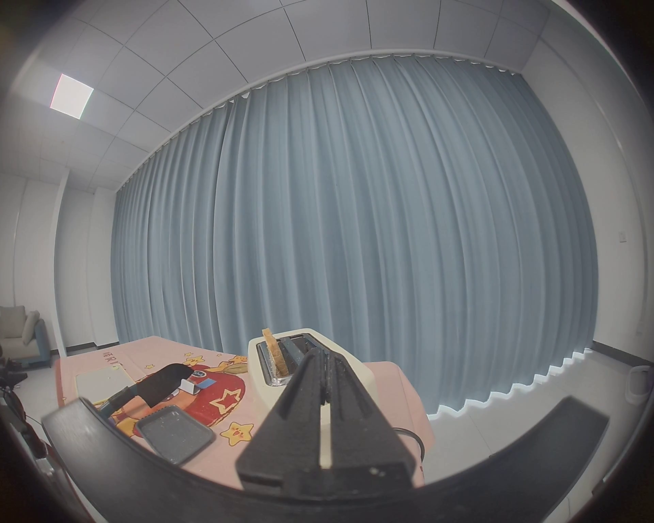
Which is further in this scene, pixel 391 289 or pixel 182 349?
pixel 391 289

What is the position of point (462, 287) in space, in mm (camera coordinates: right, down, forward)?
(762, 149, 838)

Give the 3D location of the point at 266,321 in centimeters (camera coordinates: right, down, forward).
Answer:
(-38.7, 39.0, 107.5)

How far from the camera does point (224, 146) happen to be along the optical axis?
1.203 m

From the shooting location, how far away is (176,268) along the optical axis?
1.319m

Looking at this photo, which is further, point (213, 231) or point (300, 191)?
point (213, 231)

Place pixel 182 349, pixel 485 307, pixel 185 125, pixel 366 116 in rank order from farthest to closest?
pixel 185 125 > pixel 366 116 > pixel 485 307 > pixel 182 349

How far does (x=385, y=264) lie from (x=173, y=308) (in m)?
1.826

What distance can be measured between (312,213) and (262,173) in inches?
18.93

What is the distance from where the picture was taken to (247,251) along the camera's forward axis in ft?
3.690

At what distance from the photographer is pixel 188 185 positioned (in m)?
1.306

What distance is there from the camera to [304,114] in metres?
1.095

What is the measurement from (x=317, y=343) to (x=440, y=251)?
35.79 inches

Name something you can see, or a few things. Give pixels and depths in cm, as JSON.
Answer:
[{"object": "toaster", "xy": [263, 383], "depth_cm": 16.0}, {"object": "bread", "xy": [275, 353], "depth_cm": 19.7}]

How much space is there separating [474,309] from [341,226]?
3.004 ft

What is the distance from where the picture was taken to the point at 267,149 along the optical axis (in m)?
1.120

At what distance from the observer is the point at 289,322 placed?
104.6 centimetres

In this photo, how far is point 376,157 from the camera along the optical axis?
96.1 centimetres
